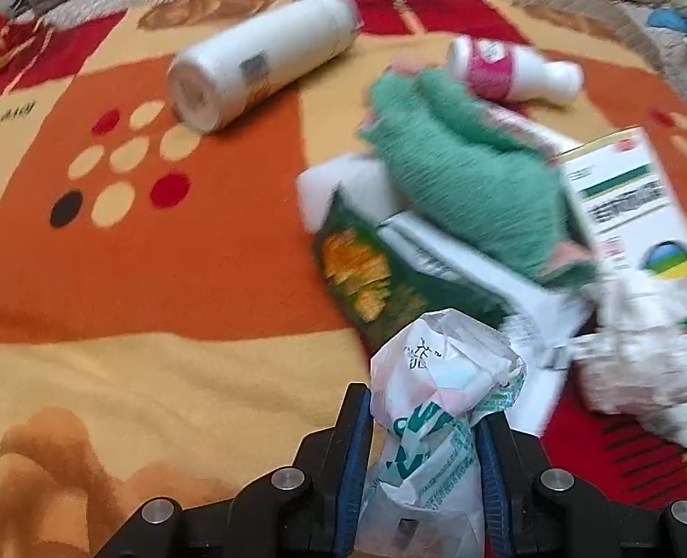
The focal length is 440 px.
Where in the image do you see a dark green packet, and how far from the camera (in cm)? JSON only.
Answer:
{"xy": [370, 271], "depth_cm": 17.6}

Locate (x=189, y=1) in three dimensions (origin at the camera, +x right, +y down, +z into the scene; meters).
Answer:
(-0.237, -0.390, 0.501)

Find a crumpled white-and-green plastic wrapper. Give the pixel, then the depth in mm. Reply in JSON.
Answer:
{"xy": [440, 391], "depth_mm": 97}

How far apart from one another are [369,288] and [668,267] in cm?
14.1

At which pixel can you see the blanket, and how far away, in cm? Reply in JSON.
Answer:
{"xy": [109, 271], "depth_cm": 22.4}

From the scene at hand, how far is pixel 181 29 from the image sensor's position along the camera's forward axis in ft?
1.421

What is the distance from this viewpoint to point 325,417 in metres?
0.176

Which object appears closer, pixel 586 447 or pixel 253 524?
pixel 253 524

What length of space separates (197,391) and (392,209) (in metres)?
0.125

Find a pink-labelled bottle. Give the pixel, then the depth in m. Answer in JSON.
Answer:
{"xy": [511, 70], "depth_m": 0.291}

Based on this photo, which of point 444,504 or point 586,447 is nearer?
point 444,504

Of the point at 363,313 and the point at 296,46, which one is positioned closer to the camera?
the point at 363,313

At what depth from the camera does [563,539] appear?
56mm

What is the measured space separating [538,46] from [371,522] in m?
0.500

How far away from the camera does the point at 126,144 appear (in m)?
0.294

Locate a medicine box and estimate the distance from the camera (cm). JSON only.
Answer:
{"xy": [631, 208], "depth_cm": 16.9}

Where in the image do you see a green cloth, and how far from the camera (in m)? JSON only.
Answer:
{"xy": [469, 173], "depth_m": 0.172}

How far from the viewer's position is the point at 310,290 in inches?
8.45

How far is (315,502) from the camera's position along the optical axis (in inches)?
2.85

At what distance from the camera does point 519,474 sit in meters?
0.074

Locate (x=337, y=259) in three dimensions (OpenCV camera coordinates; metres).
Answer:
(-0.003, -0.009, 0.189)

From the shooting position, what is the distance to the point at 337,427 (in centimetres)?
9.3

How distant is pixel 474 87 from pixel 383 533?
315mm
